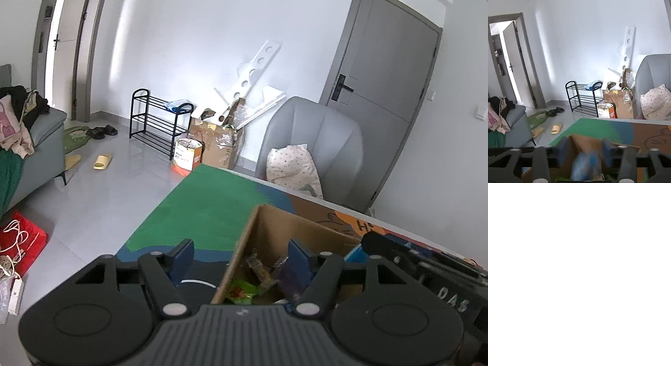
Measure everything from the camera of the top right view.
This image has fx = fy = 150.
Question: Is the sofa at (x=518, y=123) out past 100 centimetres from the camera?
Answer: yes

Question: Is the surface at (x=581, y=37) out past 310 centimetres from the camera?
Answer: no

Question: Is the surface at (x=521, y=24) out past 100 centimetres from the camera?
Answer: yes

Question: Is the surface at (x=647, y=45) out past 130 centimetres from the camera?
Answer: yes

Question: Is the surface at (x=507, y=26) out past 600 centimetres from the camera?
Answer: no

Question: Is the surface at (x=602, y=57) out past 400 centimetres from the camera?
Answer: no

